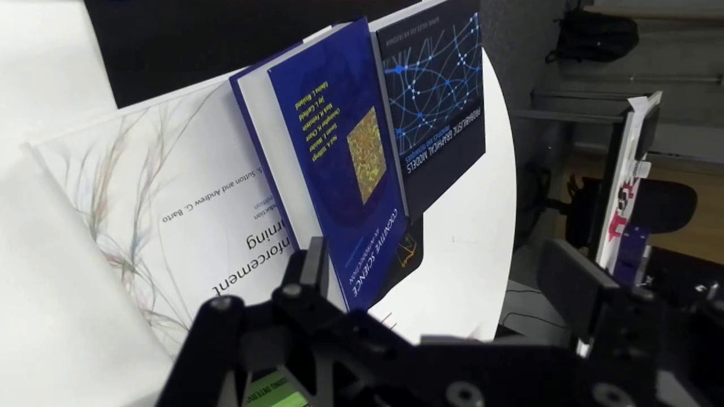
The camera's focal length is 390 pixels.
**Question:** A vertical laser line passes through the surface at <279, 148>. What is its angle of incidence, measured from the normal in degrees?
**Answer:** 75

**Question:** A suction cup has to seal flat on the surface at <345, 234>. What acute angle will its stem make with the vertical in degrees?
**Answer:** 19

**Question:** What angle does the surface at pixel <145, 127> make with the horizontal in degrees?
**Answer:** 1

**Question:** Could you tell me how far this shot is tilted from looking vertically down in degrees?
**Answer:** 51

